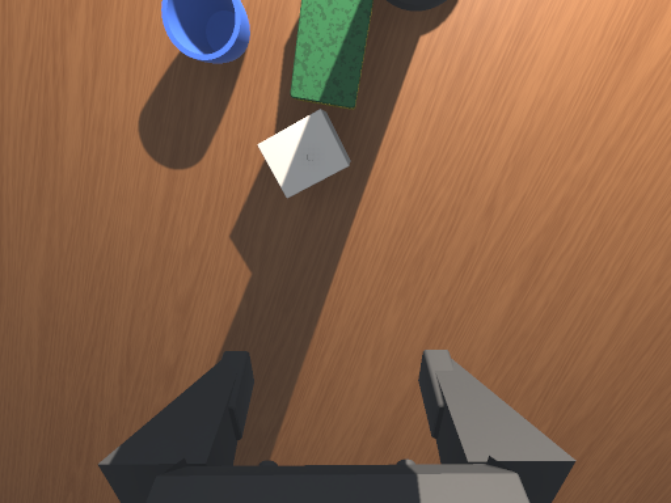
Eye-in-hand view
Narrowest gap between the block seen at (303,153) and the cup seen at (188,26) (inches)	2.8
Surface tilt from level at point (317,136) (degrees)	0
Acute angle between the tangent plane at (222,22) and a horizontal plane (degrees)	0
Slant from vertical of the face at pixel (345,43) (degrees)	90
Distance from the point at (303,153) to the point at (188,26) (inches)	5.7
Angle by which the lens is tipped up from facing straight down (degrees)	18
